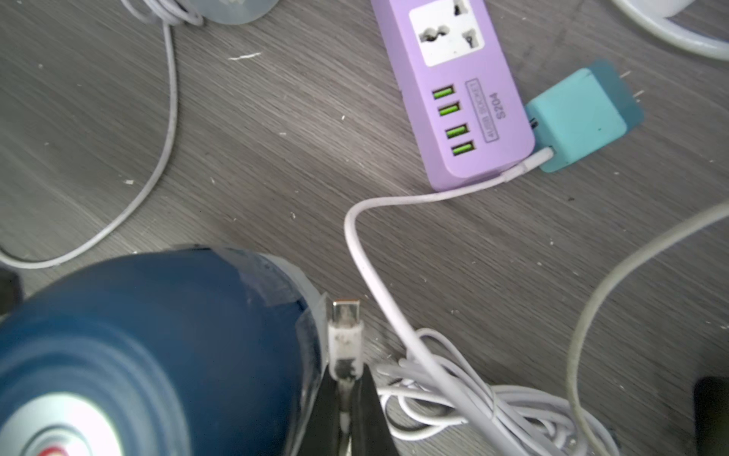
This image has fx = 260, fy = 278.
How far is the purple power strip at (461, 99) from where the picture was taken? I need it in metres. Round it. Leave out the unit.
0.14

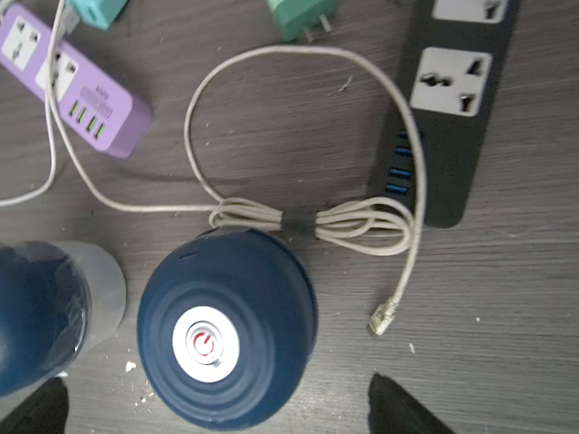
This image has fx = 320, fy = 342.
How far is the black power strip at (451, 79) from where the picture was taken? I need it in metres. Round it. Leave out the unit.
0.21

